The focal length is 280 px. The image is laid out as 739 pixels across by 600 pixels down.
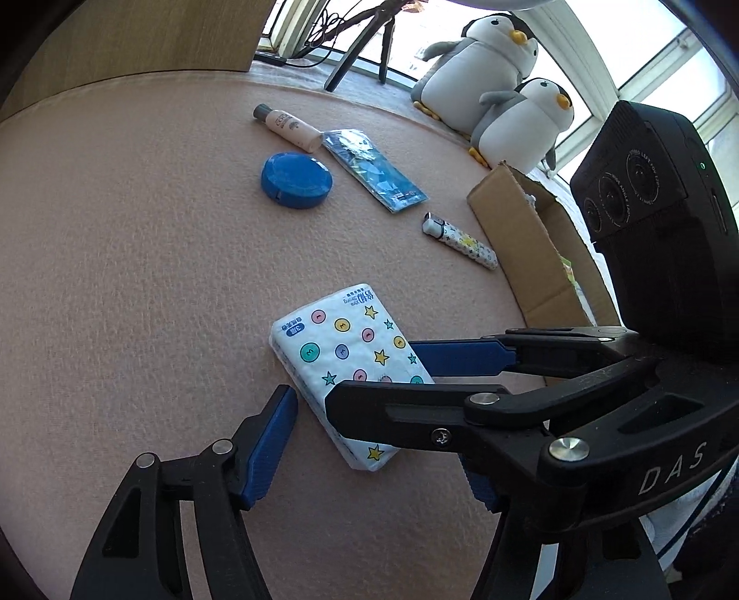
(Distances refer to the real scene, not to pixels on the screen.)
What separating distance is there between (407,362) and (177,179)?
0.182 m

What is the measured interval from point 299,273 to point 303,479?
0.353 feet

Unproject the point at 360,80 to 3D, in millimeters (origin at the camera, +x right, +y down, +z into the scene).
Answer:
(-19, -406, 367)

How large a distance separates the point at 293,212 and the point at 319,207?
2.1cm

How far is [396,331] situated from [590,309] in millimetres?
307

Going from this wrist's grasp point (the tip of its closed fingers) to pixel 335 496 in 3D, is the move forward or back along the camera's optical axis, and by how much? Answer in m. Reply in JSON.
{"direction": "back", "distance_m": 0.018}

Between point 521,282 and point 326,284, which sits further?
point 521,282

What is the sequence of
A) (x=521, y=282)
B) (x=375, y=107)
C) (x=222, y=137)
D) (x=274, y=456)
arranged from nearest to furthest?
(x=274, y=456), (x=222, y=137), (x=521, y=282), (x=375, y=107)

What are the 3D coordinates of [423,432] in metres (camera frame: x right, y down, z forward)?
(0.013, 0.029, 0.066)

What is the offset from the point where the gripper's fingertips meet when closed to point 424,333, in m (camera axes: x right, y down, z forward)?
(0.034, -0.023, 0.049)

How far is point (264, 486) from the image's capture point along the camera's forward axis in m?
0.072

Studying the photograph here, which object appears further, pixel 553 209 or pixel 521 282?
pixel 553 209

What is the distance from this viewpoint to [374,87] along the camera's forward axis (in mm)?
376

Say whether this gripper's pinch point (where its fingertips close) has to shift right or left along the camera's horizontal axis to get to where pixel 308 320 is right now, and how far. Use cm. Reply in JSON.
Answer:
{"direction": "left", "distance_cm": 2.6}

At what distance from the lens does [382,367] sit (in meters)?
0.123

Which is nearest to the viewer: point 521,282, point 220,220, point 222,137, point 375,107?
point 220,220

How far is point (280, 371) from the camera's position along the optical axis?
0.127 meters

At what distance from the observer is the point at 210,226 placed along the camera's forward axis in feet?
0.457

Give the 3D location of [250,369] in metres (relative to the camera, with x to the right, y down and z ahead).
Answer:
(-0.056, 0.025, 0.121)

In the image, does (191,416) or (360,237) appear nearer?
(191,416)

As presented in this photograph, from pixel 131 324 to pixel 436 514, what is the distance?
0.186 metres

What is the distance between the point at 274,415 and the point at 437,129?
473mm

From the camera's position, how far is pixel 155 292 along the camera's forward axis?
11.0 cm

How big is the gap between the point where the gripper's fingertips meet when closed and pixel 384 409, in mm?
53

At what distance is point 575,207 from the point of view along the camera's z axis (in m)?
0.855

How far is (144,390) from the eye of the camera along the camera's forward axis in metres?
0.092

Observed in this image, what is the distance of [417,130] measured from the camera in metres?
0.337
